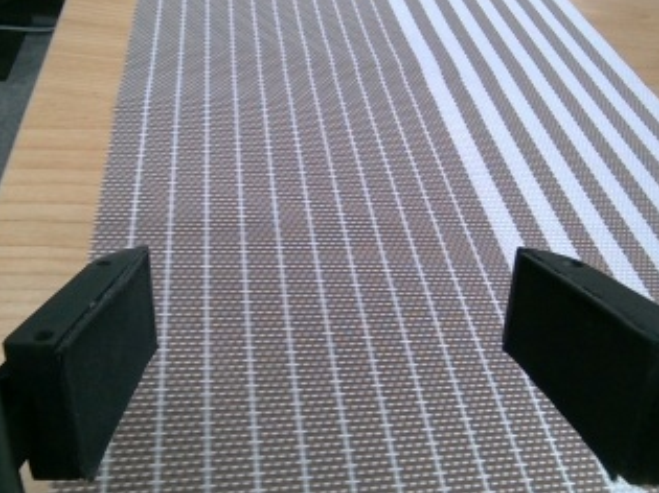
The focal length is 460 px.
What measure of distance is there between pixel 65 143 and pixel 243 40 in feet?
0.358

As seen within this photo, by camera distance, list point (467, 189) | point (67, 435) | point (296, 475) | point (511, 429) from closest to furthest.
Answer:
point (67, 435)
point (296, 475)
point (511, 429)
point (467, 189)

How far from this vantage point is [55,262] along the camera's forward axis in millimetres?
138

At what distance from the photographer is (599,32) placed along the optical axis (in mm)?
328

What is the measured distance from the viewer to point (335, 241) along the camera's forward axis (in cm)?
16.7

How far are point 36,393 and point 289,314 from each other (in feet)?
0.295

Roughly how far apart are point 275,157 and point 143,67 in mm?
79

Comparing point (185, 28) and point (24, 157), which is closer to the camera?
point (24, 157)

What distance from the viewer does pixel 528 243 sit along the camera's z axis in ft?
0.621

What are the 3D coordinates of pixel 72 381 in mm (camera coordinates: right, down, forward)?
(-37, 19, 62)

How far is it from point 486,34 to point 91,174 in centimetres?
24.9

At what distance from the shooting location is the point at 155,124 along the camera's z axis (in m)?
0.182

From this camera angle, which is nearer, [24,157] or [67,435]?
[67,435]

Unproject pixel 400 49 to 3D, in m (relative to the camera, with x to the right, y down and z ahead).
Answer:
(0.039, -0.111, 0.258)

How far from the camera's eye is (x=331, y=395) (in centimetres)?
13.4

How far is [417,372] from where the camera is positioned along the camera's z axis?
144 mm

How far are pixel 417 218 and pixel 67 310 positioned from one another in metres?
0.140

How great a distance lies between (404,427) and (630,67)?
29.2cm

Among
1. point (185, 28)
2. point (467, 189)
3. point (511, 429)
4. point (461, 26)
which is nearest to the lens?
point (511, 429)

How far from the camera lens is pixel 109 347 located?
0.073 m

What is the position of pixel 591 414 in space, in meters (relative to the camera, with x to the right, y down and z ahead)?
(0.043, 0.028, 0.078)

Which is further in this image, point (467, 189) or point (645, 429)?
point (467, 189)

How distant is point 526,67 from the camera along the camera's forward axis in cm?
27.5
